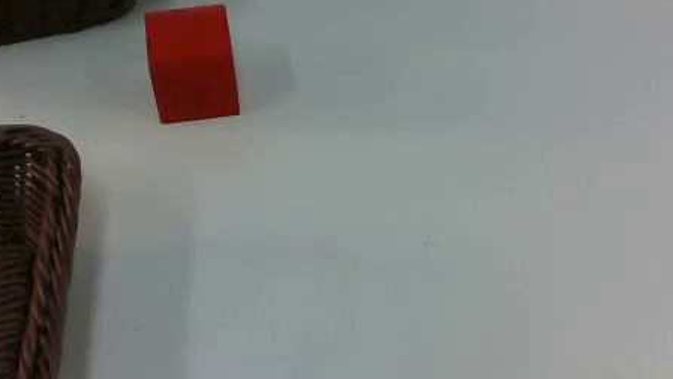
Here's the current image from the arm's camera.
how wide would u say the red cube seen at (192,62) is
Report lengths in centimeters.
Approximately 5.0 centimeters
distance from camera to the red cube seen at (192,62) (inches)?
Approximately 20.7 inches
